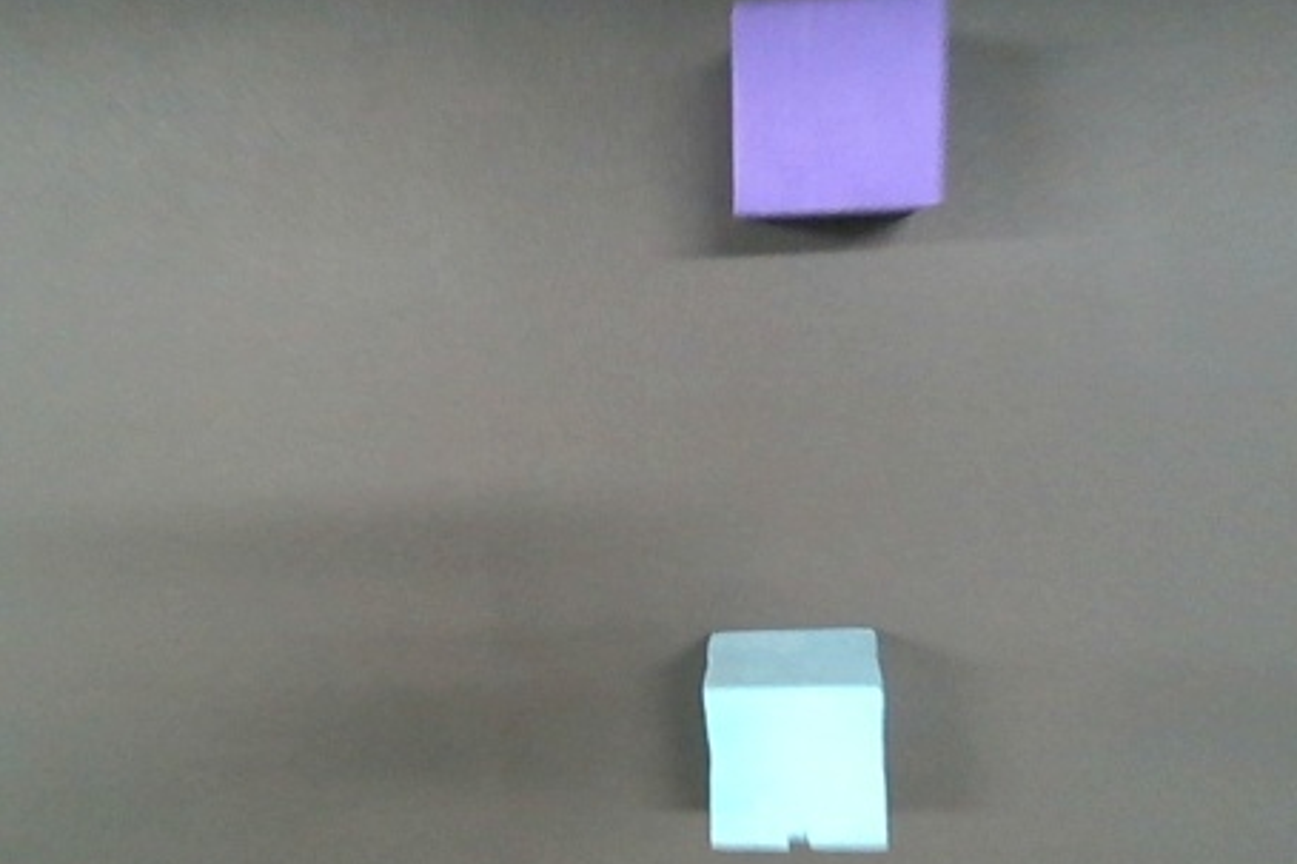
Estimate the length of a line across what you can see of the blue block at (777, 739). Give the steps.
Actual size: about 5.7 cm
Edge pixels: (705, 739), (885, 739)
Apparent size = 885 - 705 = 180 px
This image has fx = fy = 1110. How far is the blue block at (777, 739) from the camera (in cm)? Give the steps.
Distance from the camera = focal length * actual size / apparent size = 1110 * 5.7 / 180 = 35.1 cm
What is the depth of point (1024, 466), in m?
0.40
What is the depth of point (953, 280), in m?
0.39
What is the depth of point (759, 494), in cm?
41.3
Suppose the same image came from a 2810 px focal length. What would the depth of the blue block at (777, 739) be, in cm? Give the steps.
Distance from the camera = focal length * actual size / apparent size = 2810 * 5.7 / 180 = 89.0 cm
